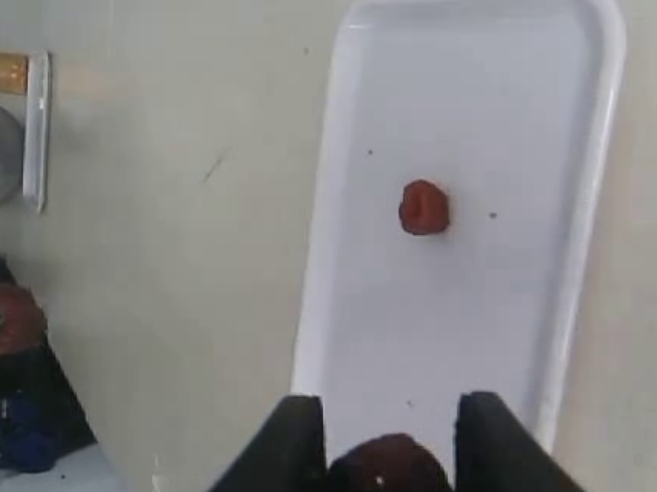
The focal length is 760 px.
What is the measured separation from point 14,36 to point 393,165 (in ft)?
4.41

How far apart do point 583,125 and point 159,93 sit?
0.52m

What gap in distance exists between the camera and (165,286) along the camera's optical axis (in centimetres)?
67.5

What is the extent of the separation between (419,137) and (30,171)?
1027mm

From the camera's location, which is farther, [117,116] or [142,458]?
[117,116]

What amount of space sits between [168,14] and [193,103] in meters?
0.11

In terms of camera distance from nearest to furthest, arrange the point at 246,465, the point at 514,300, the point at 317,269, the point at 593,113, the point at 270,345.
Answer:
1. the point at 246,465
2. the point at 593,113
3. the point at 514,300
4. the point at 317,269
5. the point at 270,345

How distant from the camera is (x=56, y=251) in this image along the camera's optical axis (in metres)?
1.11

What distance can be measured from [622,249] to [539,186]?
1.76 inches

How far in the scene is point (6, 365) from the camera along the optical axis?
1.25 metres

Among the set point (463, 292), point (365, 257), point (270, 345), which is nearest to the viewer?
point (463, 292)

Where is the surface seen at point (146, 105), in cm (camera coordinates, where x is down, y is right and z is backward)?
(-13.4, -17.2, -73.9)

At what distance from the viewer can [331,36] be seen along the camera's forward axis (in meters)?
0.43

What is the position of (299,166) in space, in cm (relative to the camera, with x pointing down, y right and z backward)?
(-4.8, -1.7, -45.8)

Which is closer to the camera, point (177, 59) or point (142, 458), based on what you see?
point (177, 59)

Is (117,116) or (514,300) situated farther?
(117,116)

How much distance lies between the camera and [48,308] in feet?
3.75

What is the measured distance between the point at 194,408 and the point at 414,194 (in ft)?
1.15

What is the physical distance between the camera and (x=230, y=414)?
541 mm

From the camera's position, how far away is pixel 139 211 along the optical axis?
0.75 metres

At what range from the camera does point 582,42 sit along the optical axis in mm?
262

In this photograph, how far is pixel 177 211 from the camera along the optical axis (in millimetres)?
651

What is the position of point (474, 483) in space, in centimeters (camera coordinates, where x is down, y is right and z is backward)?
(3.2, 1.9, -10.0)
